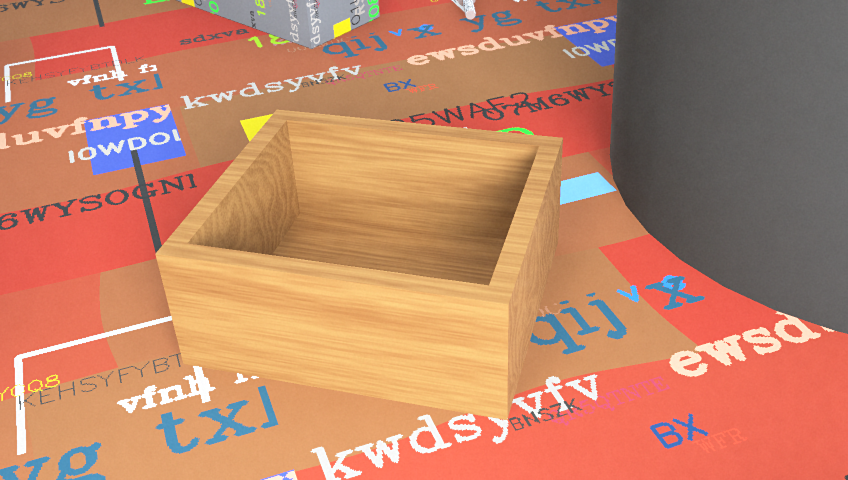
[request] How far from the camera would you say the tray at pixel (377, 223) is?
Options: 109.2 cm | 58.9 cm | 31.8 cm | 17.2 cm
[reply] 31.8 cm
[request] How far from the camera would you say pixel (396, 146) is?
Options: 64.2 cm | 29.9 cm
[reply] 29.9 cm
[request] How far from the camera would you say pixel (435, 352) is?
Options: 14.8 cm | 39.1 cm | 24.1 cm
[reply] 24.1 cm
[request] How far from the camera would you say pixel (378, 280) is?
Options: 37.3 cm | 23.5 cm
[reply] 23.5 cm
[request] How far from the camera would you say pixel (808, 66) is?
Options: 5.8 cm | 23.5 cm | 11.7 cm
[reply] 23.5 cm
